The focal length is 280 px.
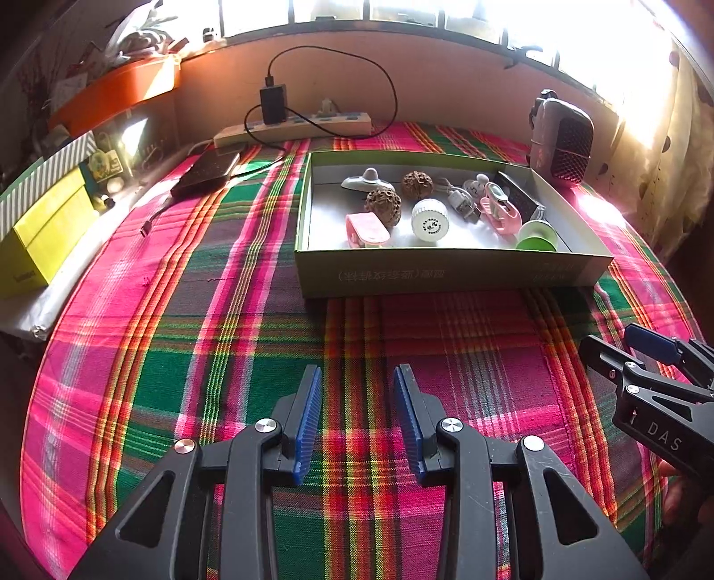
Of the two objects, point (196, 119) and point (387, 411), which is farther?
point (196, 119)

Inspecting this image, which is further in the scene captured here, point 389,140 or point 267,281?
point 389,140

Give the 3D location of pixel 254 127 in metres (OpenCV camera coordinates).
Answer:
(-0.166, -0.284, 0.355)

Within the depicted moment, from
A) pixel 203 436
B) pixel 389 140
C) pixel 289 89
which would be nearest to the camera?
pixel 203 436

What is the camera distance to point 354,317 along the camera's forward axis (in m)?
0.151

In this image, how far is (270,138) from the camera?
358mm

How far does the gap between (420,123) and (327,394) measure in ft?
1.760

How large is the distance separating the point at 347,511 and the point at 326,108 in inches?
19.48

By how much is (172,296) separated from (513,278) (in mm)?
230

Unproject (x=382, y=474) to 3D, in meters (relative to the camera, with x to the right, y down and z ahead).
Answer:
(0.011, 0.072, 0.100)

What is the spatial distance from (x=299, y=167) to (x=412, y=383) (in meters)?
0.270

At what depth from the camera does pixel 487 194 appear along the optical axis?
206 mm

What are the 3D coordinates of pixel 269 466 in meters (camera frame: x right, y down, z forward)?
(-0.024, 0.046, 0.064)

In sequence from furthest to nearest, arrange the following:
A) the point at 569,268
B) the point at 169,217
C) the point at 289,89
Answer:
the point at 289,89 > the point at 169,217 > the point at 569,268

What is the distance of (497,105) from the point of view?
40.6cm

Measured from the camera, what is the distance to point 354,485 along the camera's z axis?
0.316 ft

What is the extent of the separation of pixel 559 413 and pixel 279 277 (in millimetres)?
187

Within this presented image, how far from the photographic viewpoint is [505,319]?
151mm

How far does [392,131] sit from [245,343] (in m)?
0.421

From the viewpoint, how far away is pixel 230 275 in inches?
6.78

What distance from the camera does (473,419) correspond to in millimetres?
114

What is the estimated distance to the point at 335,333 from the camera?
14.5cm
